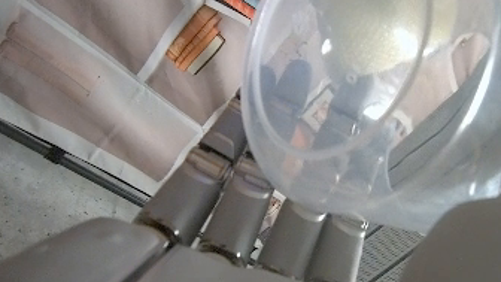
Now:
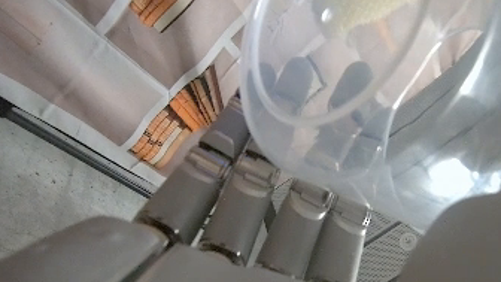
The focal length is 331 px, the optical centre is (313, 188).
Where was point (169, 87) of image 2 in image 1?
[202, 123]
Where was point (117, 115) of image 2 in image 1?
[156, 154]
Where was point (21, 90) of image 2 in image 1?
[72, 137]
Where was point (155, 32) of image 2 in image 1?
[189, 74]
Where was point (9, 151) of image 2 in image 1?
[61, 194]
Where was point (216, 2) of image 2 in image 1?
[243, 43]
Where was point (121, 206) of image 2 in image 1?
hidden
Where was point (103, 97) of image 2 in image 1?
[143, 138]
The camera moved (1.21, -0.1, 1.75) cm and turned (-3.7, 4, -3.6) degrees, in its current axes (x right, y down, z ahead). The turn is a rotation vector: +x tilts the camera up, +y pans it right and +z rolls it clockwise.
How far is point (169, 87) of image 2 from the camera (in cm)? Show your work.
Same point in image 1: (202, 123)
Lens distortion: small, but non-square pixels can throw off triangulation
Depth by eye ≈ 67.9 cm
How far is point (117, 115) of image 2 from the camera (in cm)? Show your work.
Same point in image 1: (156, 154)
Lens distortion: small, but non-square pixels can throw off triangulation
Depth by eye ≈ 68.2 cm
